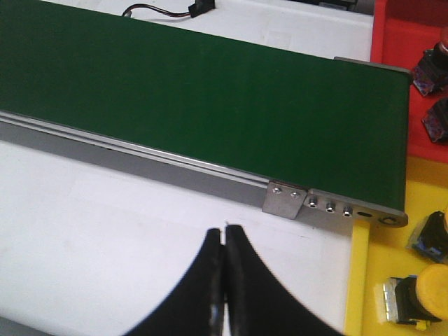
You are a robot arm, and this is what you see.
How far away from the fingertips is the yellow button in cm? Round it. 20 centimetres.
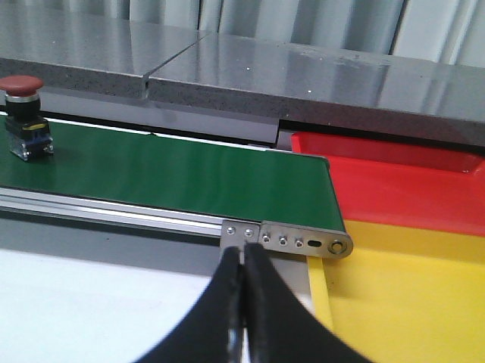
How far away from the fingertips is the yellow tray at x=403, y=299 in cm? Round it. 29 centimetres.
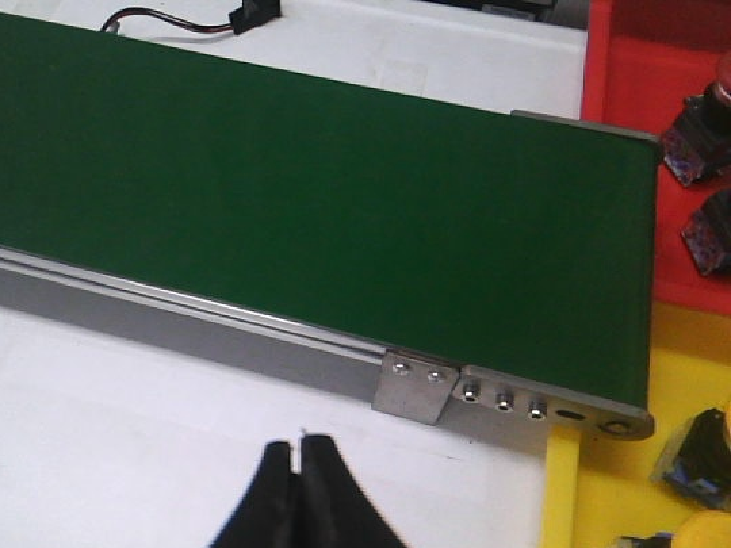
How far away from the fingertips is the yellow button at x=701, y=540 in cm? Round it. 20 centimetres.
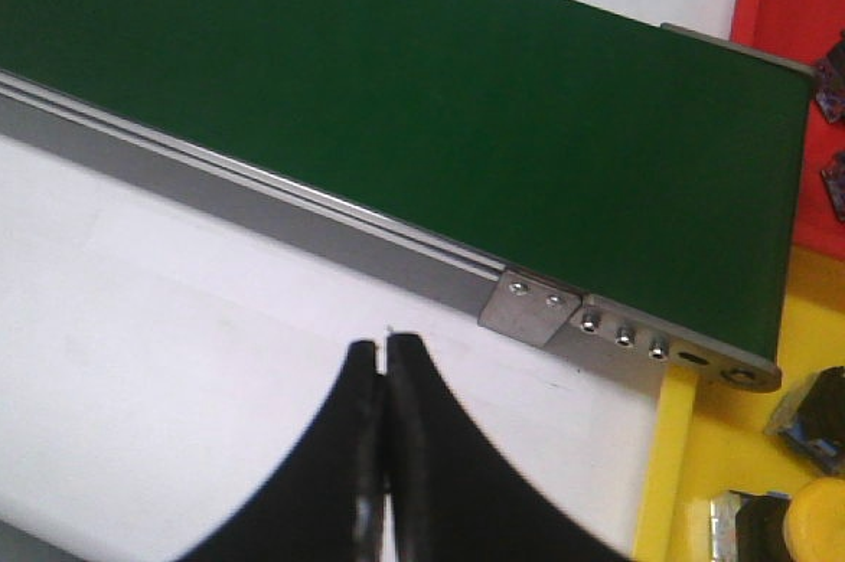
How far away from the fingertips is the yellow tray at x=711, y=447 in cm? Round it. 27 centimetres.
